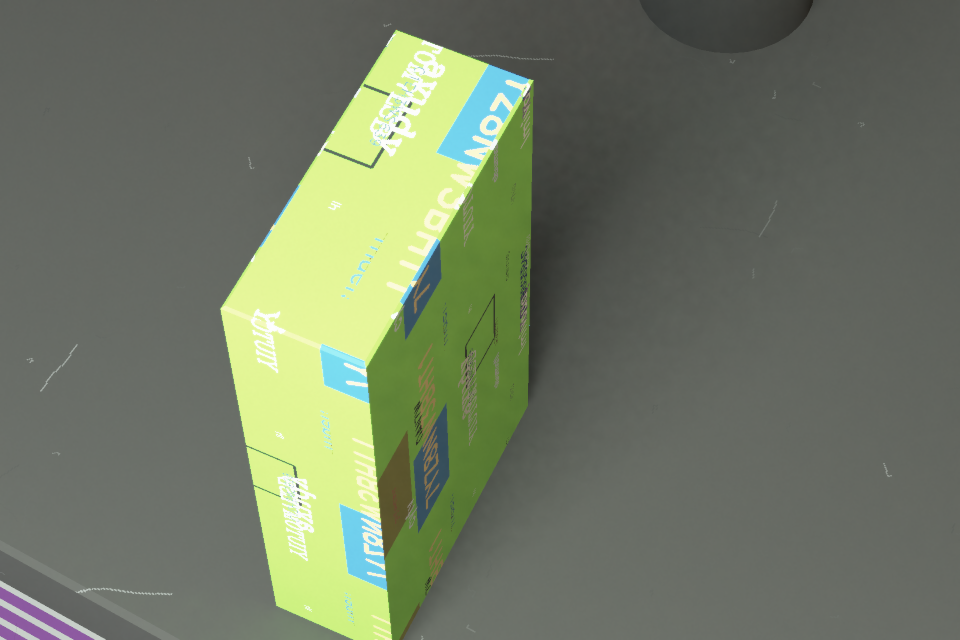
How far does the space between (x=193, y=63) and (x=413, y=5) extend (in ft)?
0.248

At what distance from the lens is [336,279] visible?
1.783ft

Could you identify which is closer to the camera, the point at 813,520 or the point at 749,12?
the point at 813,520

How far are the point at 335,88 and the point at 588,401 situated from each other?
14.2 cm

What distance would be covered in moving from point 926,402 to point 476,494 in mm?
138

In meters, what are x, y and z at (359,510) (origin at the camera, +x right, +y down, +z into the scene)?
(-0.030, 0.048, 0.595)

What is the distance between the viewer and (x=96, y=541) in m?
0.686

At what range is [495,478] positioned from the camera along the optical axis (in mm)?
696

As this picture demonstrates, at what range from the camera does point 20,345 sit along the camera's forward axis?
72.1 centimetres

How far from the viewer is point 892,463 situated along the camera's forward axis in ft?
2.287

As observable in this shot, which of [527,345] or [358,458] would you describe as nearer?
[358,458]

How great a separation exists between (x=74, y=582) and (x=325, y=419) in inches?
5.93

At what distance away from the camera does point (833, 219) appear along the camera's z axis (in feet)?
2.439

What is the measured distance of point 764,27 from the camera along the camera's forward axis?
77.0cm

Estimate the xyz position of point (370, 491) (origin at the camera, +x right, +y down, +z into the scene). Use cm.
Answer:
(-2.7, 4.2, 58.3)

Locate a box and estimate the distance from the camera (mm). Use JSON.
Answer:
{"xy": [388, 336], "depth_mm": 539}

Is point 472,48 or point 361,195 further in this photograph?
point 472,48

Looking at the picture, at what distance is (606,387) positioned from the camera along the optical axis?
2.335 feet
